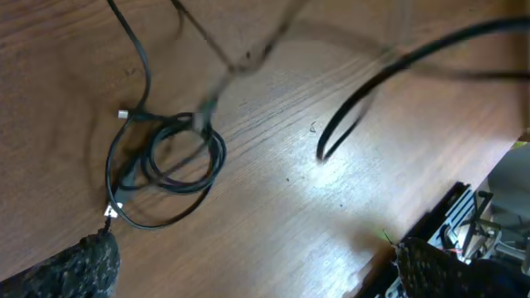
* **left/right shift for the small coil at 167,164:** Left: 9.4 cm.
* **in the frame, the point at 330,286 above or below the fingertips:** Below.
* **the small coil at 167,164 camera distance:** 28.3 cm.
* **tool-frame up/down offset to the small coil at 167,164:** Down: 6.8 cm.
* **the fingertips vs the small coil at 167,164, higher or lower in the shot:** Lower.
